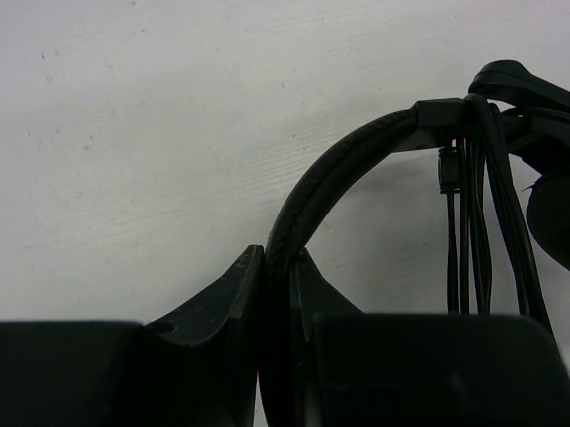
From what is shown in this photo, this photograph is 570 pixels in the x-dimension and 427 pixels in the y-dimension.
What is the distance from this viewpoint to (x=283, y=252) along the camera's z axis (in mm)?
121

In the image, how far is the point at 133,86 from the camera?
224 mm

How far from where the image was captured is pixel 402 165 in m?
0.231

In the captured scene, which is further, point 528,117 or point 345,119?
point 345,119

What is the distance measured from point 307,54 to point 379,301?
0.499 ft

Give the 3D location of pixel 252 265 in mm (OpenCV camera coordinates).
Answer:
(-10, 16, 121)

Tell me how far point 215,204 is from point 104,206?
6.2 centimetres

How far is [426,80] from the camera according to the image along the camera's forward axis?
0.770 feet

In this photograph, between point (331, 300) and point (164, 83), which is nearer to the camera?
point (331, 300)

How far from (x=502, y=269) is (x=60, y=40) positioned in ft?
0.957

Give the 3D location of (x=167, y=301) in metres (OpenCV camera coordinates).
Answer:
(-0.066, 0.049, 0.219)

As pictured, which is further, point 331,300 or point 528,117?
point 528,117

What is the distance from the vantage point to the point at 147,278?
219 mm

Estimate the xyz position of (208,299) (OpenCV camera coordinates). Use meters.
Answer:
(-0.018, 0.021, 0.094)

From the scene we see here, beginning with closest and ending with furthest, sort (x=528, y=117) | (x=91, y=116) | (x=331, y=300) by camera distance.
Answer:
(x=331, y=300)
(x=528, y=117)
(x=91, y=116)

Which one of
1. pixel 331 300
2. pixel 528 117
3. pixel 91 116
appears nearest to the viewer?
pixel 331 300

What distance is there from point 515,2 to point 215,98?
0.652 ft

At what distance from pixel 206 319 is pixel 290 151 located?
0.523 feet

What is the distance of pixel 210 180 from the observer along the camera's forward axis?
224 mm

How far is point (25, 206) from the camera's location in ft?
0.712

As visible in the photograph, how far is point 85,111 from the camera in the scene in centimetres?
22.2

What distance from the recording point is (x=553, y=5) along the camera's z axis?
242mm
